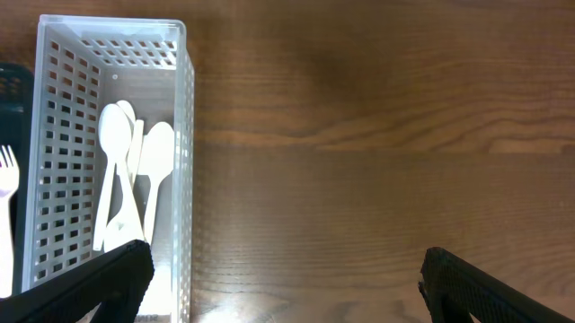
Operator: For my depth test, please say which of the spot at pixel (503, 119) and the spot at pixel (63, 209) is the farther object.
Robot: spot at pixel (503, 119)
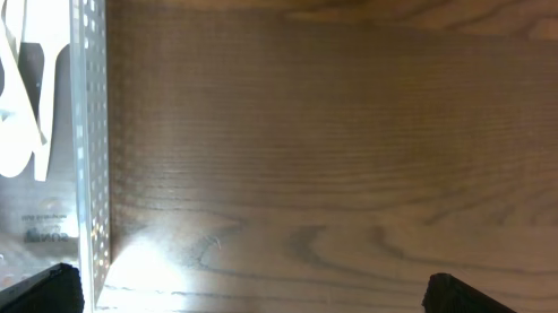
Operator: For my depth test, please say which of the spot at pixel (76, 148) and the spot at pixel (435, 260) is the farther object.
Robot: spot at pixel (435, 260)
